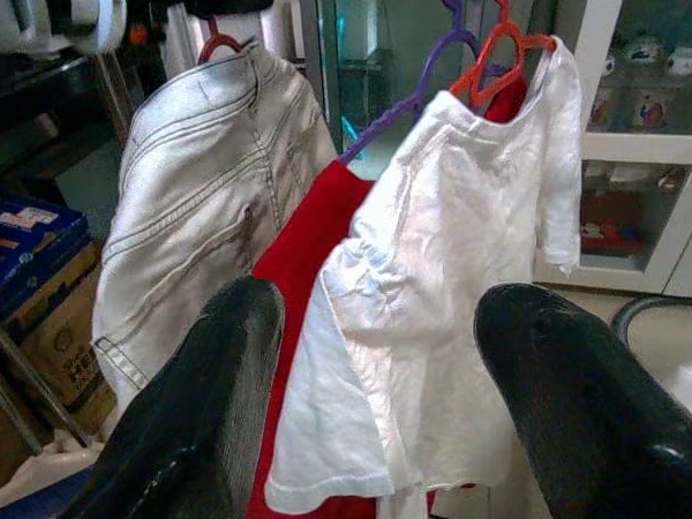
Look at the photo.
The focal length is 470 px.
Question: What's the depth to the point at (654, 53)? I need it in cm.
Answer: 89.8 centimetres

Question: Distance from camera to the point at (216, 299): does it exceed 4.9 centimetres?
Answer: yes

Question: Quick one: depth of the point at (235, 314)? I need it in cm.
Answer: 8.0 centimetres

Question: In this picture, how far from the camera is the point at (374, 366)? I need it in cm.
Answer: 25.7 centimetres

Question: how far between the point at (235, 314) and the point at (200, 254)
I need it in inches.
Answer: 11.9 inches

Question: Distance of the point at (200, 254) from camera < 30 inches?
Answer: yes

